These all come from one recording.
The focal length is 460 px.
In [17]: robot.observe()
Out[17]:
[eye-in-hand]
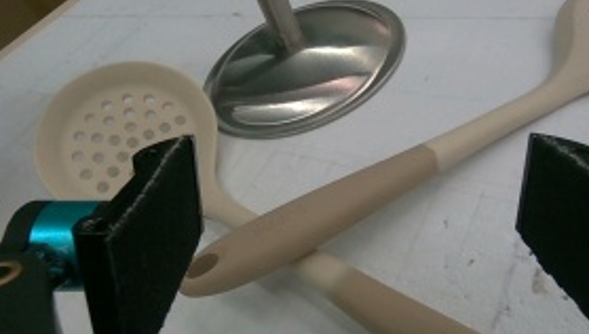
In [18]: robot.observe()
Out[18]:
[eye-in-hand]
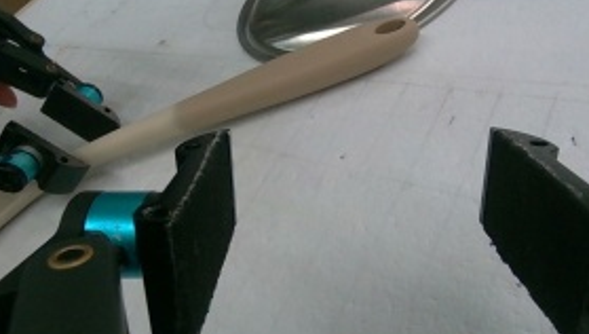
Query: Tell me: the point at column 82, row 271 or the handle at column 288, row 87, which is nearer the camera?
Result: The point at column 82, row 271 is nearer.
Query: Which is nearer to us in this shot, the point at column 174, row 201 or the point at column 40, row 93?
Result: The point at column 174, row 201 is in front.
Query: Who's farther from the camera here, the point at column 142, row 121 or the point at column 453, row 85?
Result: Looks like the point at column 142, row 121.
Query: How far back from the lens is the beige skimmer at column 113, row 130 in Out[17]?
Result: Close to 11.0 inches.
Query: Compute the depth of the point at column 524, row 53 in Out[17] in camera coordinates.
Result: 9.6 inches from the camera.
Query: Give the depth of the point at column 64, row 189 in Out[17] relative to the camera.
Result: Depth: 10.1 inches.
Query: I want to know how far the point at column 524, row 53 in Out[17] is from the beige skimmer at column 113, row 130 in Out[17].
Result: About 9.5 inches apart.
